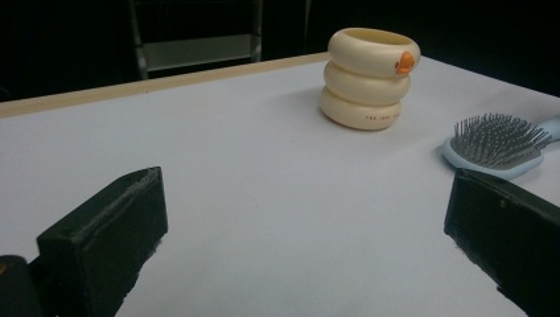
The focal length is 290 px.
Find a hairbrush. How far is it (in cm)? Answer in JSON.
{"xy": [495, 141], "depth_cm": 29.5}
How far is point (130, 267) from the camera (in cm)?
6.9
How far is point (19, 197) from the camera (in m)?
0.215
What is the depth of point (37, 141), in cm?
27.2
